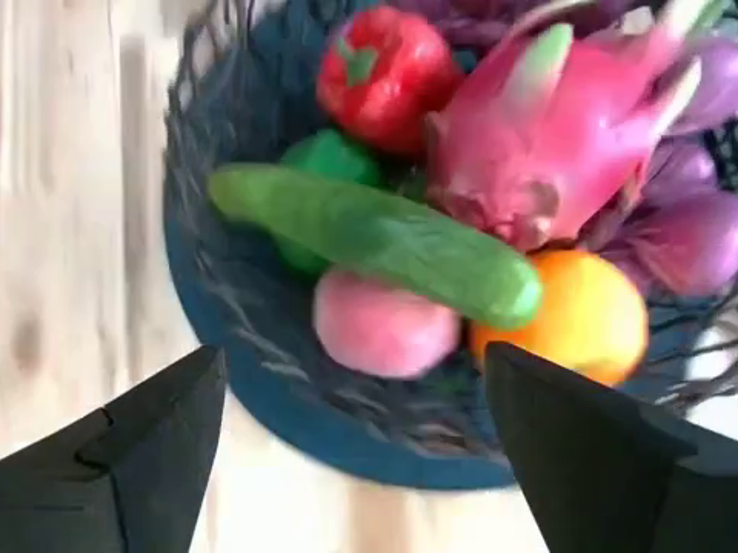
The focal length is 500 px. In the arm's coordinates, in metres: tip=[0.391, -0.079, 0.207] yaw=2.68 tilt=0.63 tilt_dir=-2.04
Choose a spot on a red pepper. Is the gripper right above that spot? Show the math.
Red pepper: pixel (391, 76)
Where the gripper would land: (335, 390)
Gap right in the image ≈ 0.028 m
Gap up in the image ≈ 0.148 m
Image right, in the arm's axes = (cos(yaw), sin(yaw)) = (cos(2.68), sin(2.68)) = (-0.895, 0.445)
Image up, in the arm's axes = (-sin(yaw), cos(yaw)) = (-0.445, -0.895)
Move = gap right · image right + gap up · image up = 0.028 · (-0.895, 0.445) + 0.148 · (-0.445, -0.895) = (-0.091, -0.120) m
New position = tip + move = (0.391, -0.079) + (-0.091, -0.120) = (0.300, -0.199) m
Length of the move = √((-0.091)² + (-0.120)²) = 0.151 m
Lined up (within 0.02 m)? 0.151 ≥ 0.02, so no
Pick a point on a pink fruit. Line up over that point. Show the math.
Pink fruit: pixel (388, 331)
Where the gripper would land: (335, 390)
Gap right in the image ≈ 0.024 m
Gap up in the image ≈ 0.025 m
Image right, in the arm's axes = (cos(yaw), sin(yaw)) = (cos(2.68), sin(2.68)) = (-0.895, 0.445)
Image up, in the arm's axes = (-sin(yaw), cos(yaw)) = (-0.445, -0.895)
Move = gap right · image right + gap up · image up = 0.024 · (-0.895, 0.445) + 0.025 · (-0.445, -0.895) = (-0.033, -0.012) m
New position = tip + move = (0.391, -0.079) + (-0.033, -0.012) = (0.358, -0.091) m
Length of the move = √((-0.033)² + (-0.012)²) = 0.035 m
Lined up before the move (within 0.02 m)? 0.035 ≥ 0.02, so no
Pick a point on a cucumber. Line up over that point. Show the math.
Cucumber: pixel (382, 235)
Where the gripper would land: (335, 390)
Gap right in the image ≈ 0.018 m
Gap up in the image ≈ 0.059 m
Image right, in the arm's axes = (cos(yaw), sin(yaw)) = (cos(2.68), sin(2.68)) = (-0.895, 0.445)
Image up, in the arm's axes = (-sin(yaw), cos(yaw)) = (-0.445, -0.895)
Move = gap right · image right + gap up · image up = 0.018 · (-0.895, 0.445) + 0.059 · (-0.445, -0.895) = (-0.042, -0.045) m
New position = tip + move = (0.391, -0.079) + (-0.042, -0.045) = (0.349, -0.124) m
Length of the move = √((-0.042)² + (-0.045)²) = 0.062 m
Lined up before the move (within 0.02 m)? 0.062 ≥ 0.02, so no
